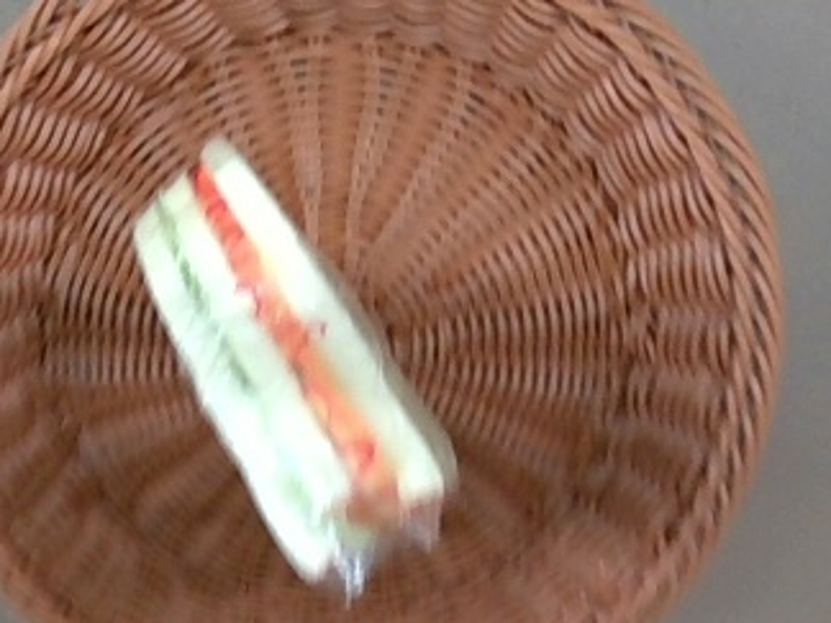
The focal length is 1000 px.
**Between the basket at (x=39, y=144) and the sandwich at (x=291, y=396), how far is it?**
It's about 12.9 cm.

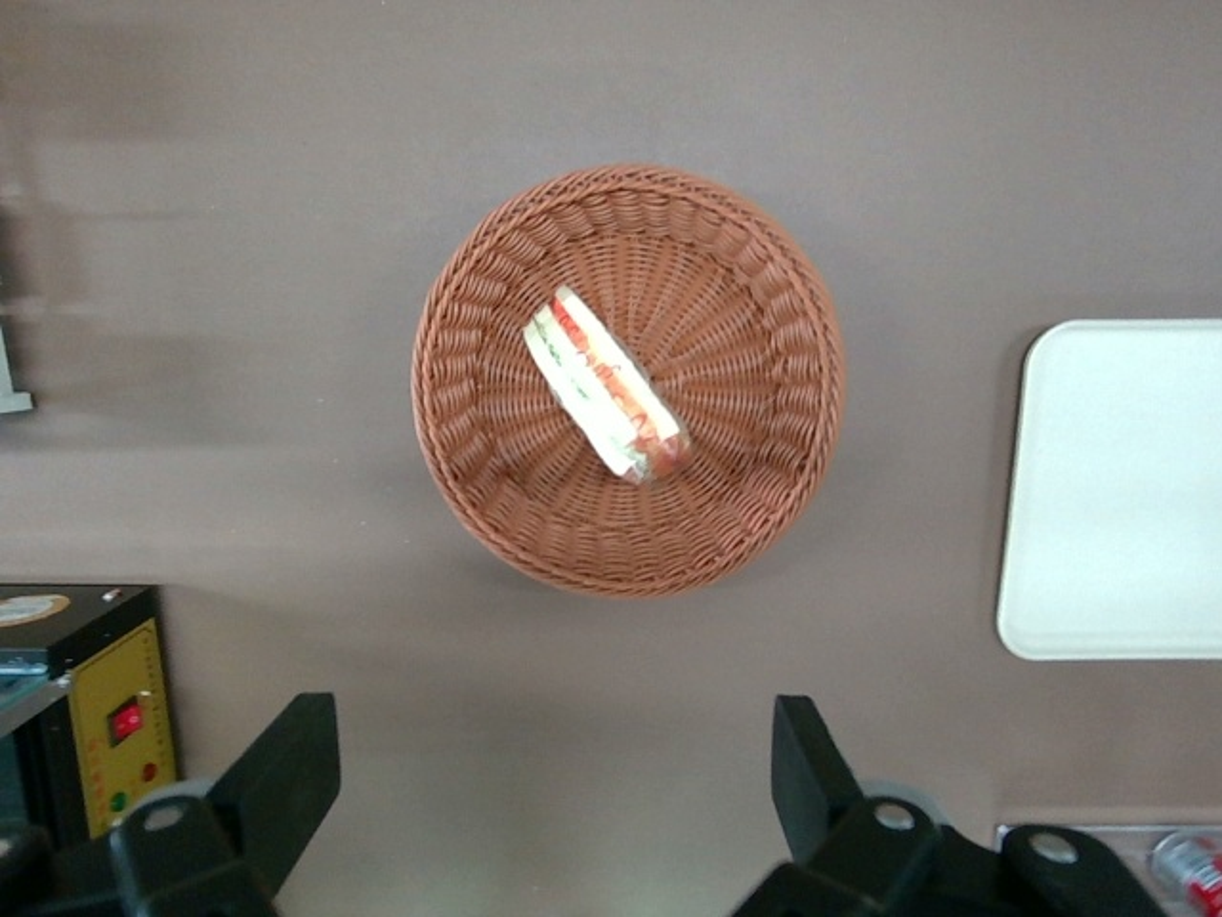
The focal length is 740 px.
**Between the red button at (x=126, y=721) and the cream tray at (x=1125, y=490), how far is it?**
It's about 77.8 cm.

